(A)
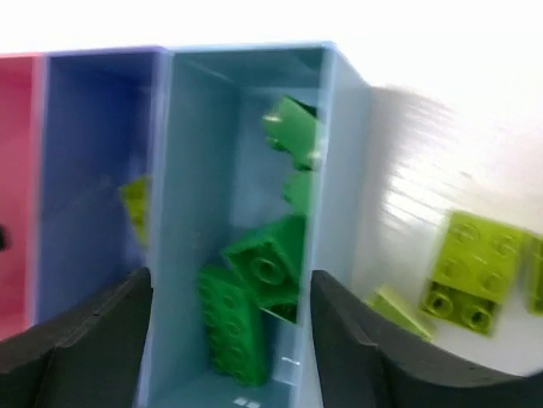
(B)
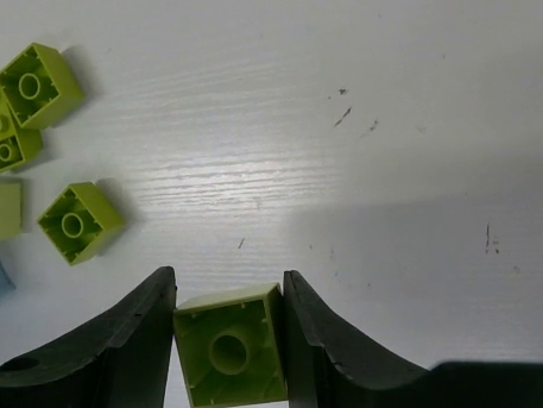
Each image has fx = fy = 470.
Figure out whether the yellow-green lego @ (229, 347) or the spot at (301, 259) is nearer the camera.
yellow-green lego @ (229, 347)
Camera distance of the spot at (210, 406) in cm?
14
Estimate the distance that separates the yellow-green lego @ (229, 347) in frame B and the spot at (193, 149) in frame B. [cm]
13
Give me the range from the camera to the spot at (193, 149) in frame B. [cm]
24
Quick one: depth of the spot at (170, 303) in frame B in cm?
13
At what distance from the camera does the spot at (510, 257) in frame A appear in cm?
19
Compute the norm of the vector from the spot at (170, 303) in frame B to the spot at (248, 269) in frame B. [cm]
11
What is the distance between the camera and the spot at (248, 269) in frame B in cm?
24
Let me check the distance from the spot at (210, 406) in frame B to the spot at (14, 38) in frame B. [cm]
24
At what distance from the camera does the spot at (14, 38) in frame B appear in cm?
26
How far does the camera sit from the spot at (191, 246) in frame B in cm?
25
